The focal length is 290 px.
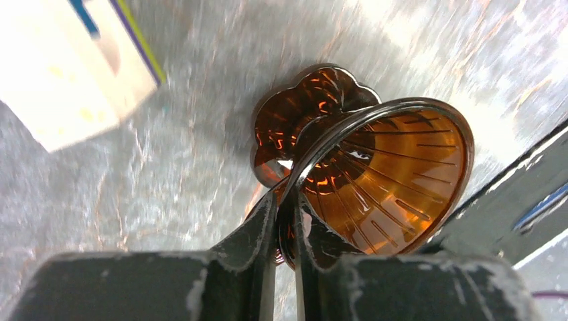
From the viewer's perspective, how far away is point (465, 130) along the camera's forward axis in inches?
5.67

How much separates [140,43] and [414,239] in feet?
0.64

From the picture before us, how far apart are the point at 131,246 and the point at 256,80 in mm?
171

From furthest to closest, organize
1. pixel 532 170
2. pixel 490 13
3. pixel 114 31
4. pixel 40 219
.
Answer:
pixel 532 170, pixel 40 219, pixel 490 13, pixel 114 31

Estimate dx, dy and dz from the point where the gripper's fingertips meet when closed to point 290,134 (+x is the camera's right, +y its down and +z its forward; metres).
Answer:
(0.003, -0.036, 0.044)

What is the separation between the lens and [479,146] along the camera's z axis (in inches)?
9.24

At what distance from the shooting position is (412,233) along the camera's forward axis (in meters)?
0.17

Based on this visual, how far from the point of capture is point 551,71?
211 mm

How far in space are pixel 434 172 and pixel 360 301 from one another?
160 millimetres

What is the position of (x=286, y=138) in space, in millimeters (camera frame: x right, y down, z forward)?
(-2, -16, 194)

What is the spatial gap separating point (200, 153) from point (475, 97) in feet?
0.67

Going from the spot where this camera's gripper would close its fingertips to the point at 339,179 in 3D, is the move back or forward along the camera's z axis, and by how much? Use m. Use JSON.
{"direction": "forward", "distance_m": 0.042}

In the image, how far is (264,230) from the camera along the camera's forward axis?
0.301 ft

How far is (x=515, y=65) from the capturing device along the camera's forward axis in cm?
20.5

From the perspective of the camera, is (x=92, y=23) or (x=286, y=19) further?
(x=286, y=19)

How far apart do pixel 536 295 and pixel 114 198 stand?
1.538 ft

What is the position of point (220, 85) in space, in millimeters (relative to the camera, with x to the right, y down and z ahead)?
(-43, -49, 185)

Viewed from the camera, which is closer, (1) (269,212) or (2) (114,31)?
(1) (269,212)

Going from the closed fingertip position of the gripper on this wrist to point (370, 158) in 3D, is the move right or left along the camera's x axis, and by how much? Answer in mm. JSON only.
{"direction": "right", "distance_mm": 55}

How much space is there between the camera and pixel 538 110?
0.740ft

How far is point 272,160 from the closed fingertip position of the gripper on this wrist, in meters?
0.05

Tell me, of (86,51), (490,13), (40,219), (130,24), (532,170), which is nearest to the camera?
(86,51)

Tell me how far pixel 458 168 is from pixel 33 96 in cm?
19.6

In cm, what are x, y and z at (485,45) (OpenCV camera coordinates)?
(13.4, -7.9, 19.5)

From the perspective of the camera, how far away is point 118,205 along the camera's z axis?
21.7cm

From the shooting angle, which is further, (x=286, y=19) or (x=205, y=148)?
(x=205, y=148)

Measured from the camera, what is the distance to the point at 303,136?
0.605 feet
